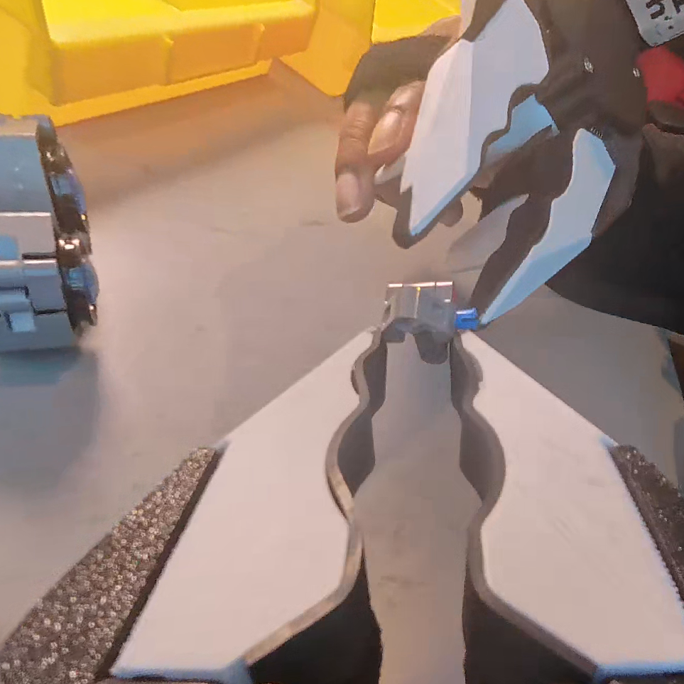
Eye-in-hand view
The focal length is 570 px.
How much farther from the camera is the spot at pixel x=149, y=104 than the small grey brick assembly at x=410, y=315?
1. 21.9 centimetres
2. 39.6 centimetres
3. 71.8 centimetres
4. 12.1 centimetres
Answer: 1
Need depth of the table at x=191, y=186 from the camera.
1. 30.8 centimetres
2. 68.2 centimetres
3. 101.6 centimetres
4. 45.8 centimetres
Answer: 1
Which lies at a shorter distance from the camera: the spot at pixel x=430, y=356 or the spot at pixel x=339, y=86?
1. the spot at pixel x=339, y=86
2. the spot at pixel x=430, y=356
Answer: 2
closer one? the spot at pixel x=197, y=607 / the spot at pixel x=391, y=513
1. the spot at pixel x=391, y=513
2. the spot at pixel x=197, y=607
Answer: 2
